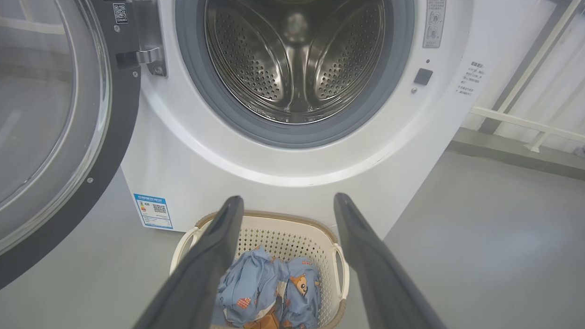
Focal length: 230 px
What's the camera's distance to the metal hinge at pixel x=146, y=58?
0.299 m
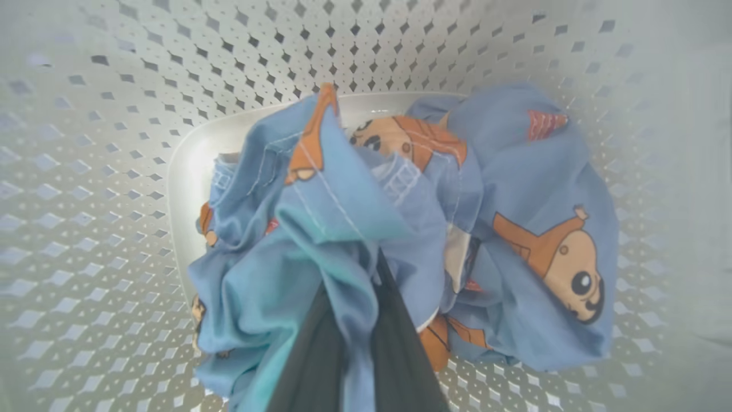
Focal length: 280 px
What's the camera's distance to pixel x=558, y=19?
0.103 m
